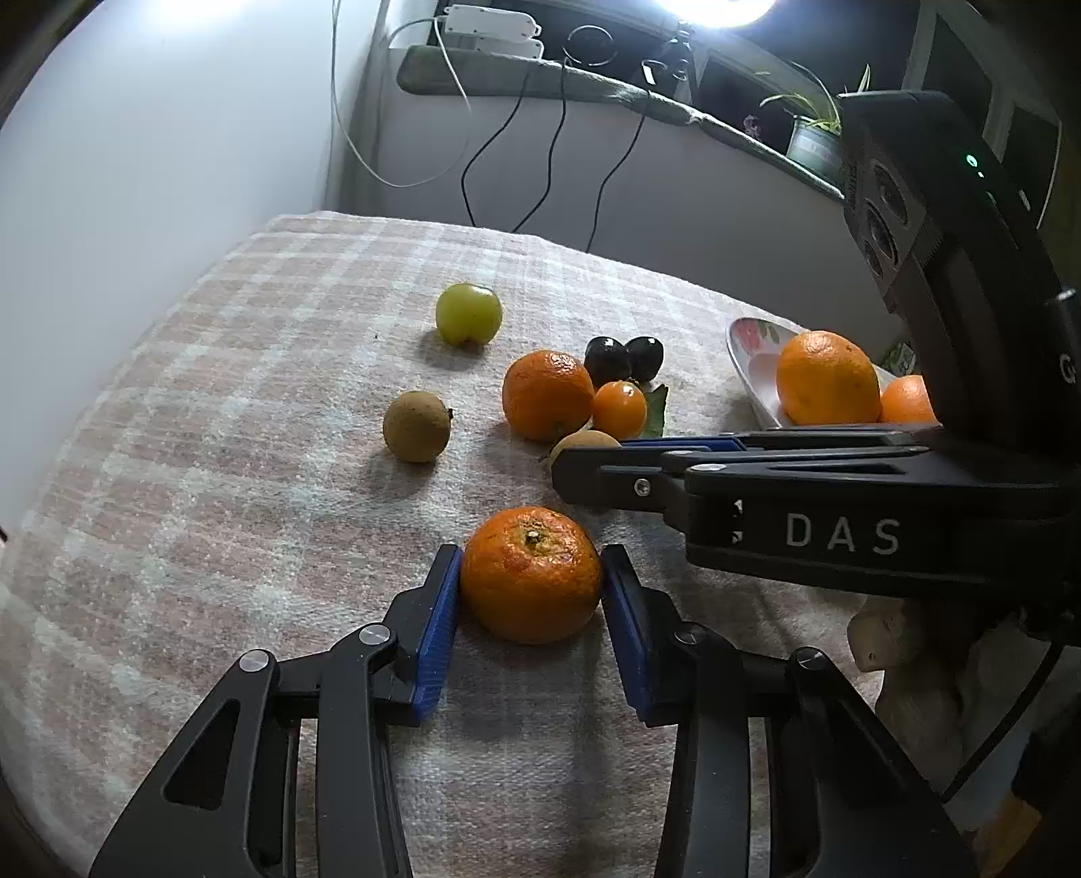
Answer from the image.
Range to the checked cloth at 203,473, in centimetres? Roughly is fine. Around 12 centimetres.
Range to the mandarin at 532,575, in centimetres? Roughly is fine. Around 9 centimetres.
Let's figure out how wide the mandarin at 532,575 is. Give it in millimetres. Around 36 millimetres.
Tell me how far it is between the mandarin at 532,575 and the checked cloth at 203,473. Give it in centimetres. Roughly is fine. Around 12 centimetres.
